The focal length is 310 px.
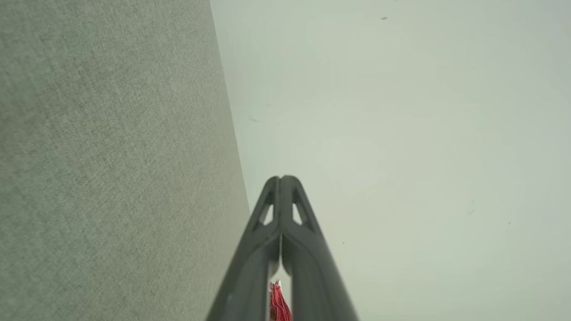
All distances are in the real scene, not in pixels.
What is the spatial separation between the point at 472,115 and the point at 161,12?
50.1 centimetres

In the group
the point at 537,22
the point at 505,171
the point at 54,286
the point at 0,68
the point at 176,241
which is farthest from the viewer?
the point at 505,171

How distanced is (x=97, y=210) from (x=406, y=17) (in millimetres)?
487

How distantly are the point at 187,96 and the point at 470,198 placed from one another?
55.4 cm

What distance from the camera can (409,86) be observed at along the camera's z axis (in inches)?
20.03

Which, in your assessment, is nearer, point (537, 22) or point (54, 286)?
point (54, 286)

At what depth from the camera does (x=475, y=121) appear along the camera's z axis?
522 millimetres

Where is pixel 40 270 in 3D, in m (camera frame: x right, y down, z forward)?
(-0.119, 0.053, 0.135)

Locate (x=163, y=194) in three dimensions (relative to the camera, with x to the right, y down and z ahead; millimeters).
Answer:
(-102, 28, 247)

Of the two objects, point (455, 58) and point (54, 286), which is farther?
point (455, 58)

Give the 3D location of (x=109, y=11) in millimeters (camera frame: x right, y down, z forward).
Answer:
(-111, -95, 188)

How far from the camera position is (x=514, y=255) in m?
0.620

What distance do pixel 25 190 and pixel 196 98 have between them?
0.223 meters

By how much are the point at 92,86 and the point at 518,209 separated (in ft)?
2.337

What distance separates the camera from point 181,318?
272mm

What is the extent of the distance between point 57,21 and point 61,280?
13.3cm

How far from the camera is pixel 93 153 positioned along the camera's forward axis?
17.1 centimetres

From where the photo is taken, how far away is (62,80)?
0.150m

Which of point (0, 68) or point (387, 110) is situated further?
point (387, 110)

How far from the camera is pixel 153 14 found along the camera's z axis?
0.808 feet

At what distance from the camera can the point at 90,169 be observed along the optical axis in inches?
6.64

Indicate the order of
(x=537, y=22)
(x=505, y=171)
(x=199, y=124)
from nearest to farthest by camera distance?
(x=199, y=124), (x=537, y=22), (x=505, y=171)

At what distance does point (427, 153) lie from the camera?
556mm
